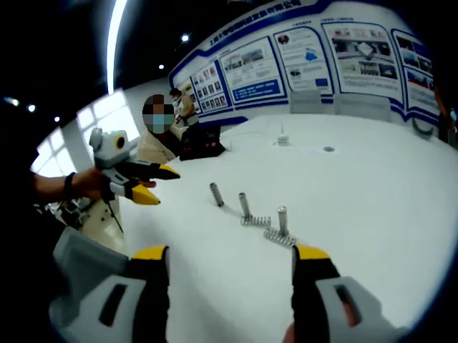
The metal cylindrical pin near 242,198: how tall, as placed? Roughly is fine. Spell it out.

six centimetres

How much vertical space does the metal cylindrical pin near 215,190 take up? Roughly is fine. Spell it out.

five centimetres

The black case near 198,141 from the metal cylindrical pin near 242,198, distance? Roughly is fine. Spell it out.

forty-eight centimetres

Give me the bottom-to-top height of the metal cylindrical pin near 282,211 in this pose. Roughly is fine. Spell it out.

six centimetres

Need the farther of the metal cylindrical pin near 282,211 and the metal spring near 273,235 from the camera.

the metal spring

